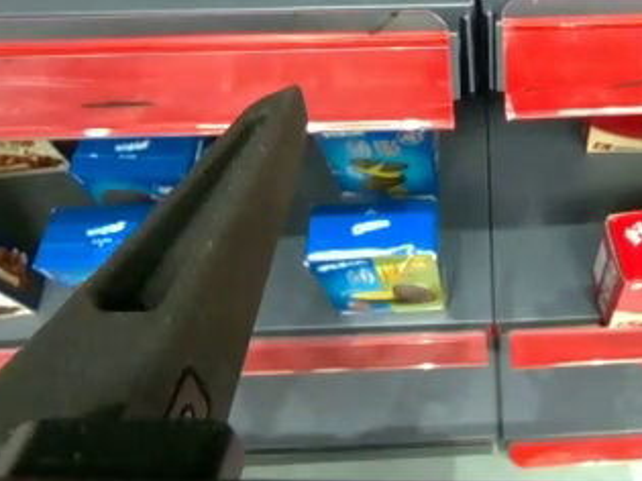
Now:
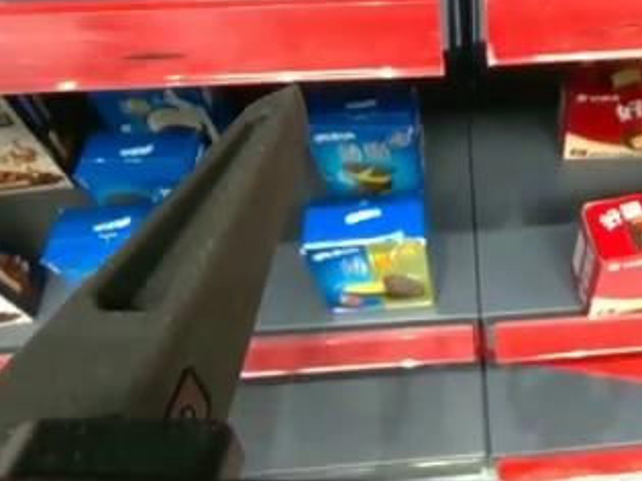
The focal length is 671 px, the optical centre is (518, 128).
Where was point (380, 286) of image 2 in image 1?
[388, 294]
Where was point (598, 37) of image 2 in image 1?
[633, 89]
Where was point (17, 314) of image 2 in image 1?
[17, 308]
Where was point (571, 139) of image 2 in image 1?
[595, 132]
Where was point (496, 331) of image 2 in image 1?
[510, 338]
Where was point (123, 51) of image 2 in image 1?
[80, 98]
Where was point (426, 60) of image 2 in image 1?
[434, 111]
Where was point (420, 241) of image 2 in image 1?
[431, 254]
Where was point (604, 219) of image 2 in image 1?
[629, 233]
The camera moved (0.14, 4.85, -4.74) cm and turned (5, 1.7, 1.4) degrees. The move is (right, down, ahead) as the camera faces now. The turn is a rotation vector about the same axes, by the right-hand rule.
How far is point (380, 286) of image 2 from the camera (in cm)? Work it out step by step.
Same point in image 1: (388, 294)
Lens distortion: small
Without the rotation = (388, 294) rotated by (-5, -1.7, -1.4) degrees = (368, 362)
Disparity in y = 362 − 286 = 76 px
Pixels from centre = 362 − 128 = 234 px
Depth = (focal length × move down − pixels from centre × move ahead) / disparity = (671 × 4.85 − 234 × (-4.74)) / 76 = (3254.35 − (-1109.16)) / 76 = 4363.51 / 76 = 57.4 cm
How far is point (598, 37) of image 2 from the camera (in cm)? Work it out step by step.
Same point in image 1: (633, 89)
Lens distortion: small
Without the rotation = (633, 89) rotated by (-5, -1.7, -1.4) degrees = (612, 145)
Disparity in y = 145 − 37 = 108 px
Pixels from centre = 145 − 128 = 17 px
Depth = (focal length × move down − pixels from centre × move ahead) / disparity = (671 × 4.85 − 17 × (-4.74)) / 108 = (3254.35 − (-80.58)) / 108 = 3334.93 / 108 = 30.9 cm
